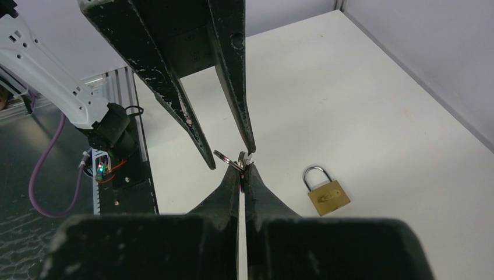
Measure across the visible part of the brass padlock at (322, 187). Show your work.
Actual size ≈ 6.4 cm
Edges: (309, 196), (336, 180)
Size in the image = √((336 - 309)² + (196 - 180)²) = 31 px
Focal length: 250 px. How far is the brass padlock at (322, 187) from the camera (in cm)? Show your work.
Distance from the camera = focal length · actual size / size in the image = 250 · 6.4 / 31 = 51.6 cm
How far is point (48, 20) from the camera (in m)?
0.61
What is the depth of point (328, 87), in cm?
66.4
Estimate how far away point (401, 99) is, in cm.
62.4
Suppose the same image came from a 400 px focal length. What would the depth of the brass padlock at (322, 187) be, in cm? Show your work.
Distance from the camera = focal length · actual size / size in the image = 400 · 6.4 / 31 = 82.6 cm
